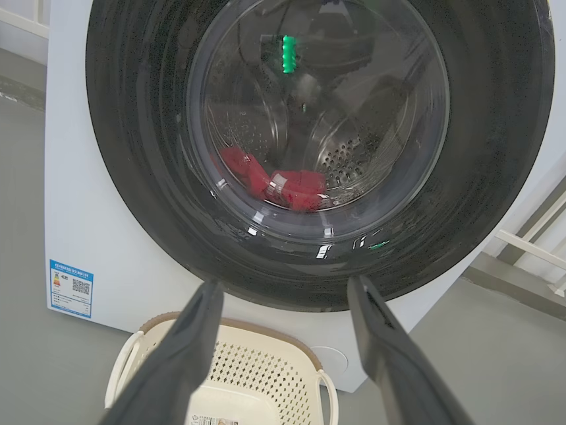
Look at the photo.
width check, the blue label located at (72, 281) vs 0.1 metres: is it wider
Nope.
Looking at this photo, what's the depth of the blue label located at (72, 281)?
That's 48.5 centimetres.
